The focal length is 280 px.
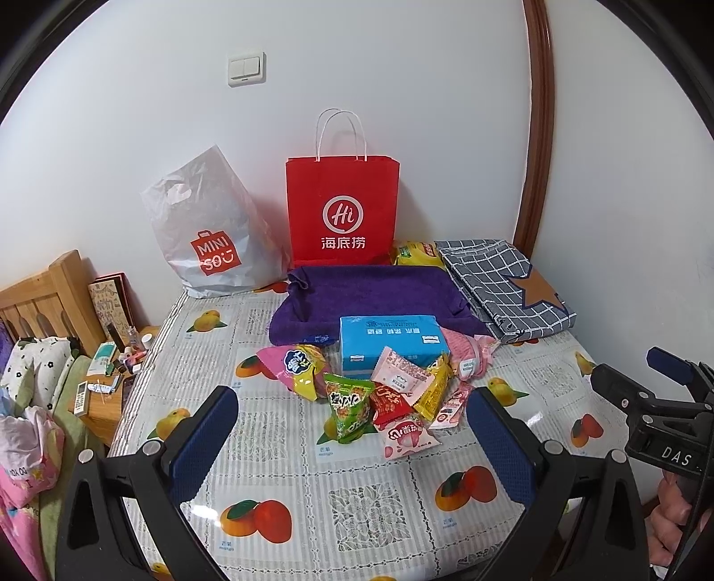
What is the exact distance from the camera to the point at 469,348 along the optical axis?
1.240 feet

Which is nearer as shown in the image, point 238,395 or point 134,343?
point 238,395

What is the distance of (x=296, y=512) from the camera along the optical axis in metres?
0.234

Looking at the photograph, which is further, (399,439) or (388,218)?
(388,218)

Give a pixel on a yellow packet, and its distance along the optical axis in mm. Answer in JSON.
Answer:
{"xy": [435, 391], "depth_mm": 340}

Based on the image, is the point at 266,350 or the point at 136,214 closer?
the point at 266,350

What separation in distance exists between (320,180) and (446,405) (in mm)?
454

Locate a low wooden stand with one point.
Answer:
(103, 410)

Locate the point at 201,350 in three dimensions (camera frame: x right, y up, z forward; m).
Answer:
(-0.266, -0.070, 0.428)

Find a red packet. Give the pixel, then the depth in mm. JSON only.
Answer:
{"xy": [391, 402], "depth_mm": 339}

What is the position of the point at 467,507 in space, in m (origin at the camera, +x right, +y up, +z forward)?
(0.132, -0.225, 0.234)

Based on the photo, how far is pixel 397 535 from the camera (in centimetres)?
21.5

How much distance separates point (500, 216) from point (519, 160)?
7.57 inches

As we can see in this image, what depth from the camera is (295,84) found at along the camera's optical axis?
17.94 inches

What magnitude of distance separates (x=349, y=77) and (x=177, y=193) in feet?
1.485

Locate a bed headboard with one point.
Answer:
(49, 300)

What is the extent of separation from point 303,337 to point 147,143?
640 mm

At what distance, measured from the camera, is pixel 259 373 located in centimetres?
39.6

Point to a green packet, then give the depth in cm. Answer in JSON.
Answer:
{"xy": [348, 407], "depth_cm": 30.6}

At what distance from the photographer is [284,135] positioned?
0.526 meters

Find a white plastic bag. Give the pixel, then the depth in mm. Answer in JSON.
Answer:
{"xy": [210, 237], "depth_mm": 477}

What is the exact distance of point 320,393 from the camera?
0.359m

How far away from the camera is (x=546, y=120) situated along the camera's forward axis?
49.1 cm
